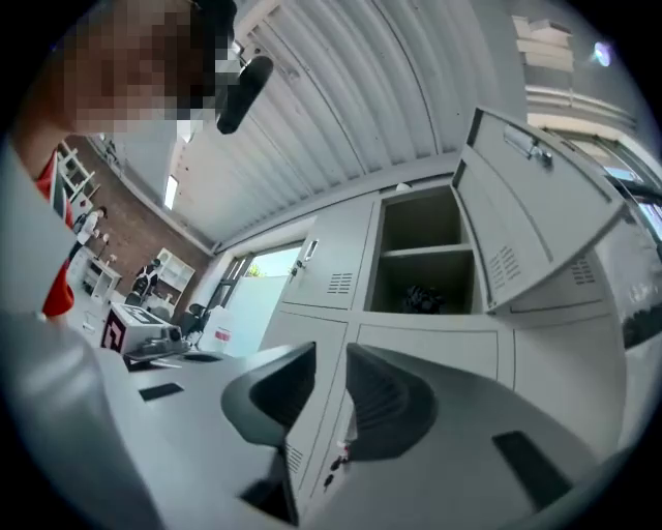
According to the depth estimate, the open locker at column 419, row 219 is 22 inches from the camera.
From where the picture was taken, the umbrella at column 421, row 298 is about 12 inches away.
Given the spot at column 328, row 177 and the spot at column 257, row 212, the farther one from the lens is the spot at column 257, row 212.
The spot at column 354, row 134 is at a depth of 46 inches.
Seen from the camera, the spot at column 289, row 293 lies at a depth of 20 inches.
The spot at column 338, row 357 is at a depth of 12 inches.
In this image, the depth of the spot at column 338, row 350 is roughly 12 inches.
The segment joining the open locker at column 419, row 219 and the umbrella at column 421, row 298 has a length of 14 inches.
